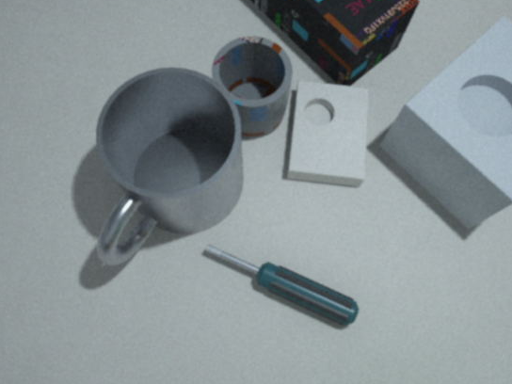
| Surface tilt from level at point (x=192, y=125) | 88 deg |
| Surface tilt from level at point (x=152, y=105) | 90 deg |
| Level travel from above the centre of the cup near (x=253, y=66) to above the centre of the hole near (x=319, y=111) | 4.7 cm |
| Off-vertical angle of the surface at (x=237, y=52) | 0 deg |
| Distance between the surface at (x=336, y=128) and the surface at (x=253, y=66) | 7.0 cm |
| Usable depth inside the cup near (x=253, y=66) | 4.6 cm |
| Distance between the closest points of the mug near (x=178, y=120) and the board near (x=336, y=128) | 3.0 cm |
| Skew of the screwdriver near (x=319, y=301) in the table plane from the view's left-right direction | 25 deg |
